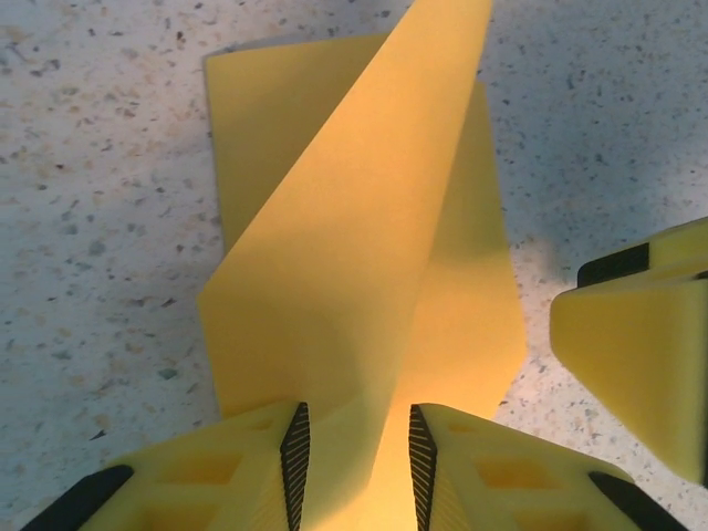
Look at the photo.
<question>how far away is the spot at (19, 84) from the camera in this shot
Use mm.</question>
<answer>100 mm</answer>
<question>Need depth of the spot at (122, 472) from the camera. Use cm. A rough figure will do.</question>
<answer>6 cm</answer>
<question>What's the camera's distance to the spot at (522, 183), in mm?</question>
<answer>155 mm</answer>
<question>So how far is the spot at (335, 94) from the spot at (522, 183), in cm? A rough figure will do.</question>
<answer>7 cm</answer>
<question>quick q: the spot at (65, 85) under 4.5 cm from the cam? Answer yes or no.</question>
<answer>no</answer>
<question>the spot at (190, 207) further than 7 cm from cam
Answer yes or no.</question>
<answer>yes</answer>
